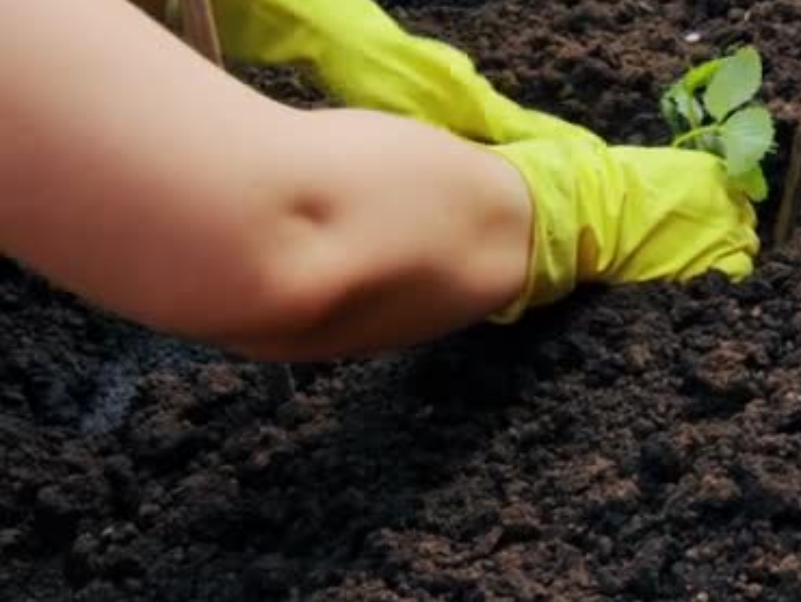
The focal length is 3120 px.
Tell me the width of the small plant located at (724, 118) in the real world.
Roughly 0.2 feet
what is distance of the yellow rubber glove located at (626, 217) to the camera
Roughly 6.5 feet
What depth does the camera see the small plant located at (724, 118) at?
Roughly 6.8 feet
